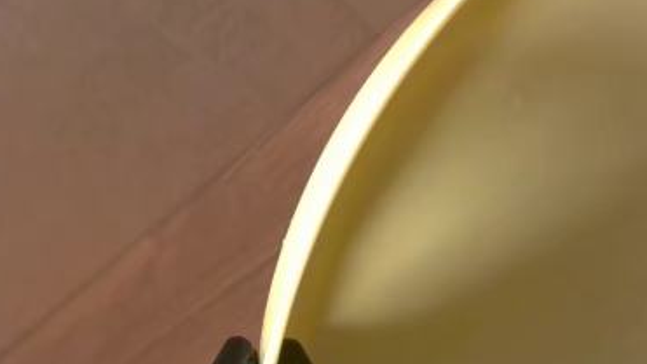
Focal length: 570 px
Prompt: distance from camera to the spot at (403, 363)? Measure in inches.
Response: 4.5 inches from the camera.

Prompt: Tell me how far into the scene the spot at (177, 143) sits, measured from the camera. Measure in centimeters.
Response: 63.7 centimeters from the camera.

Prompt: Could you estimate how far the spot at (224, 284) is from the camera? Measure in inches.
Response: Around 22.5 inches.

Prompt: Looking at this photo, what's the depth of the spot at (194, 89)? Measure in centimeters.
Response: It's 59.2 centimeters away.

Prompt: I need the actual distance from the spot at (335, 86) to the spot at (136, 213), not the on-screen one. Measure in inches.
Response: It comes to 11.9 inches.

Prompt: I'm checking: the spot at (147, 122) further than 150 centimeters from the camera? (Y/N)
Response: N

